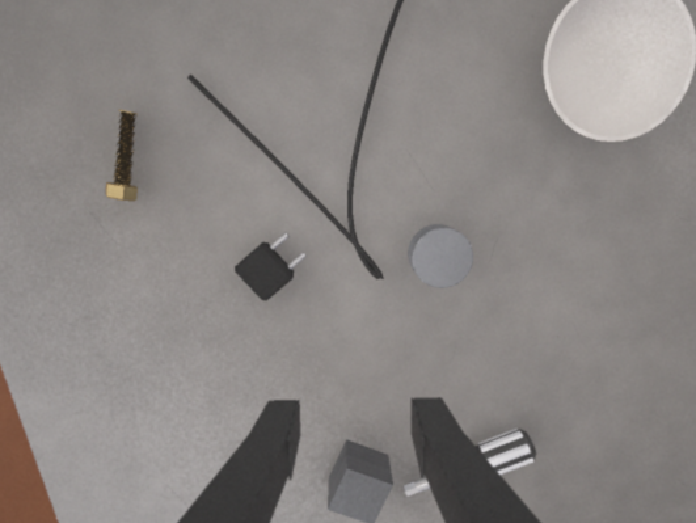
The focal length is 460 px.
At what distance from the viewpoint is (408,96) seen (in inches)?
12.86

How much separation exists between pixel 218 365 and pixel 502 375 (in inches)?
8.99

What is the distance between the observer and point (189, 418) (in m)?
0.372

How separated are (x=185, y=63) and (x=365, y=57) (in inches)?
4.84

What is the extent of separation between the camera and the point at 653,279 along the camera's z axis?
0.355 meters

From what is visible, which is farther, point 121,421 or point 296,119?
point 121,421

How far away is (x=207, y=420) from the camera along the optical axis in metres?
0.372

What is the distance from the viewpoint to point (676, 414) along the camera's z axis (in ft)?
1.242

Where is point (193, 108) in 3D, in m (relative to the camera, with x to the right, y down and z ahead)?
(-0.108, -0.107, 0.326)

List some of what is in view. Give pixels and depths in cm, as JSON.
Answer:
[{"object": "bowl", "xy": [620, 58], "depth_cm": 32.0}, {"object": "charger", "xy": [266, 269], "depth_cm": 33.4}, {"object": "screwdriver", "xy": [498, 452], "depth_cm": 35.8}, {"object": "block", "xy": [359, 483], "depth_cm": 34.3}, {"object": "cylinder", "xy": [441, 256], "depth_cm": 32.5}, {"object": "bolt", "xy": [123, 161], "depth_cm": 31.9}]

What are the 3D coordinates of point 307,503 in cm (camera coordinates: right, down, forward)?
(-3.5, 20.7, 38.9)

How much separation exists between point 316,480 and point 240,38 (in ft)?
1.134

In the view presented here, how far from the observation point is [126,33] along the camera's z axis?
31.6 centimetres

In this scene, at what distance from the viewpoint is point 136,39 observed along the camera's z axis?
31.7 centimetres

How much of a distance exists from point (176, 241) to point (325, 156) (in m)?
0.127

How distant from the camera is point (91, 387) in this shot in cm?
36.5
